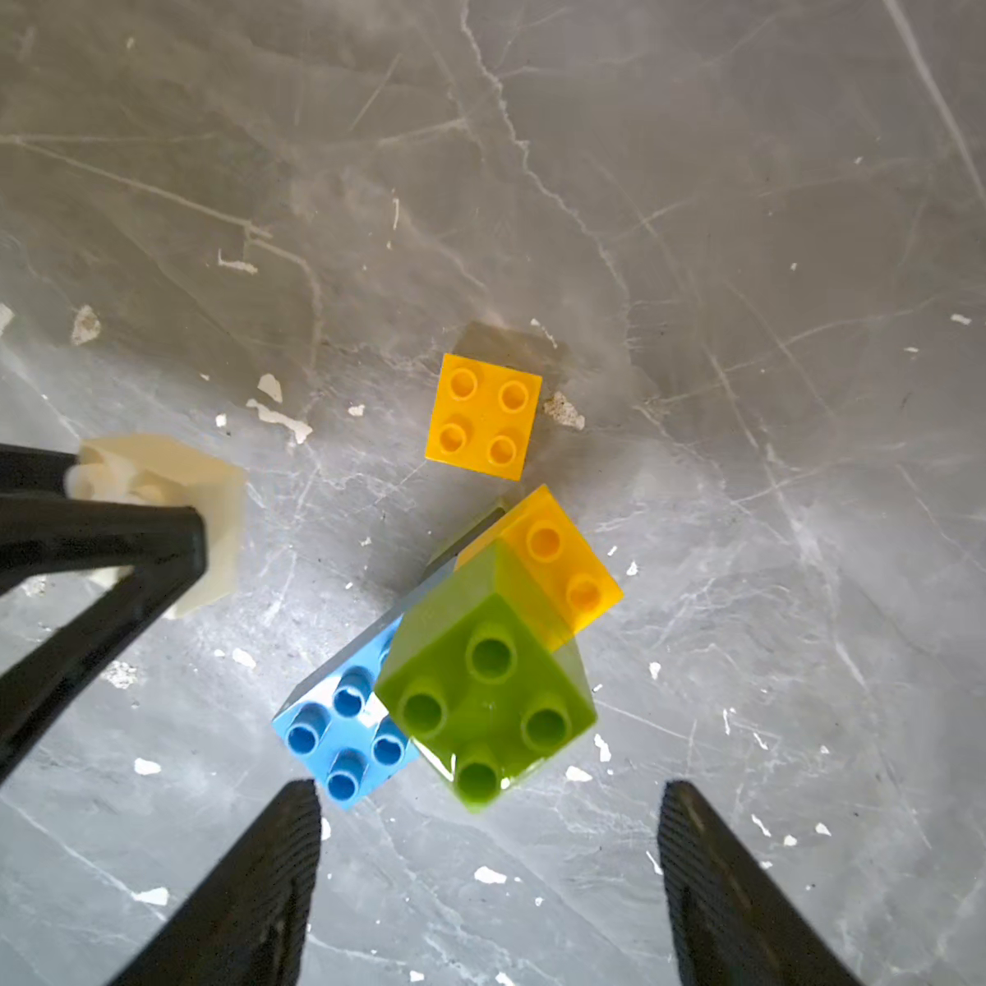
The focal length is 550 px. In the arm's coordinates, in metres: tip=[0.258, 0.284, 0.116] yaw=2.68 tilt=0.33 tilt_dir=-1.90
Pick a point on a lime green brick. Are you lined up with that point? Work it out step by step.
Lime green brick: pixel (490, 700)
Spot straight below the gripper: (486, 780)
Offset right in the image ≈ 0.001 m
Offset up in the image ≈ 0.014 m
Image right, in the arm's axes = (cos(yaw), sin(yaw)) = (cos(2.68), sin(2.68)) = (-0.895, 0.445)
Image up, in the arm's axes = (-sin(yaw), cos(yaw)) = (-0.445, -0.895)
Move = offset right * image right + offset up * image up = 0.001 * (-0.895, 0.445) + 0.014 * (-0.445, -0.895) = (-0.007, -0.012) m
Target = tip + move = (0.258, 0.284) + (-0.007, -0.012) = (0.251, 0.272) m
Distance to move = sqrt((-0.007)^2 + (-0.012)^2) = 0.014 m
Lined up (within 0.02 m)? 0.014 < 0.02, so yes
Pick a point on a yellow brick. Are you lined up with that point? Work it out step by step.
Yellow brick: pixel (485, 408)
Spot straight below the gripper: (486, 780)
Offset right in the image ≈ -0.005 m
Offset up in the image ≈ 0.064 m
Image right, in the arm's axes = (cos(yaw), sin(yaw)) = (cos(2.68), sin(2.68)) = (-0.895, 0.445)
Image up, in the arm's axes = (-sin(yaw), cos(yaw)) = (-0.445, -0.895)
Move = offset right * image right + offset up * image up = -0.005 * (-0.895, 0.445) + 0.064 * (-0.445, -0.895) = (-0.024, -0.060) m
Target = tip + move = (0.258, 0.284) + (-0.024, -0.060) = (0.234, 0.224) m
Distance to move = sqrt((-0.024)^2 + (-0.060)^2) = 0.065 m
Lined up (within 0.02 m)? 0.065 >= 0.02, so no
